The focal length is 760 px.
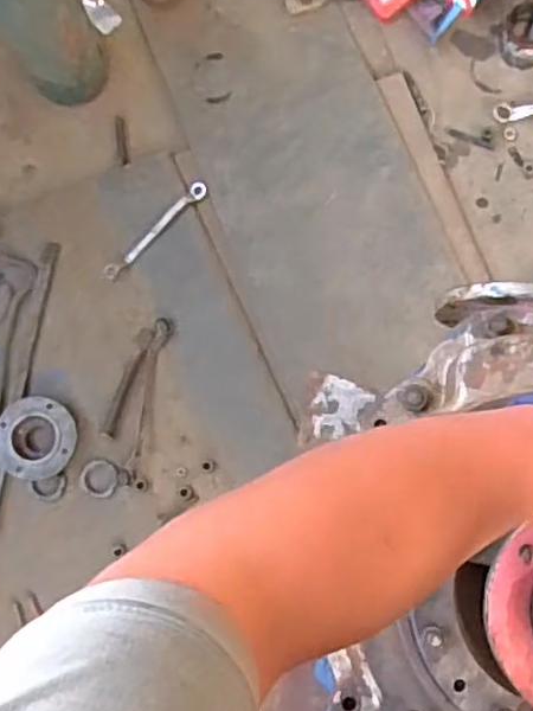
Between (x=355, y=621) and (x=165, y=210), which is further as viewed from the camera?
(x=165, y=210)

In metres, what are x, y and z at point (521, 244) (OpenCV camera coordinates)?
(0.487, -0.210, 1.436)

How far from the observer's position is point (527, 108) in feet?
4.935

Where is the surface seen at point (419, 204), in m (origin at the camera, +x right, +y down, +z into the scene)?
(0.295, -0.288, 1.465)

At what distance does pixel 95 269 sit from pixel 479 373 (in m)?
1.029

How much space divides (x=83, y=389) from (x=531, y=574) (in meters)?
1.084

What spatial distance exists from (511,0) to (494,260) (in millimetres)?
504

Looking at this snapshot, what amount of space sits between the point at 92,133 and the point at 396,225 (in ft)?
2.126

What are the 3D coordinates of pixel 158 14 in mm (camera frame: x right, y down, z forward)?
(-215, -683, 1613)

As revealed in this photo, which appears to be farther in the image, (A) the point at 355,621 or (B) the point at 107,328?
(B) the point at 107,328

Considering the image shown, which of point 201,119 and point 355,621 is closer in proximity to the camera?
point 355,621

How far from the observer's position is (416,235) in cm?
145.5

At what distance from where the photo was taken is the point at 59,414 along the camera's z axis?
1.418 m

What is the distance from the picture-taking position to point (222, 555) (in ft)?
0.928

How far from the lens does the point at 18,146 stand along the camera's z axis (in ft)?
5.365

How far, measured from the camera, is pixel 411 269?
1448mm

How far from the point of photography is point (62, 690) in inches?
8.60

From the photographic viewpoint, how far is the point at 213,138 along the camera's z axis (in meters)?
1.550

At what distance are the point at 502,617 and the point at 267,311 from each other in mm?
1005

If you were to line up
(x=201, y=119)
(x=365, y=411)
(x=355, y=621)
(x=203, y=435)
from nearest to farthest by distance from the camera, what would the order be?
(x=355, y=621)
(x=365, y=411)
(x=203, y=435)
(x=201, y=119)

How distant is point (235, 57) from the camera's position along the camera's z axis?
5.244 feet

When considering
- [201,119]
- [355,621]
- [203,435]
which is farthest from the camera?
[201,119]

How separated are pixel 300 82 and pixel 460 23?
333 mm
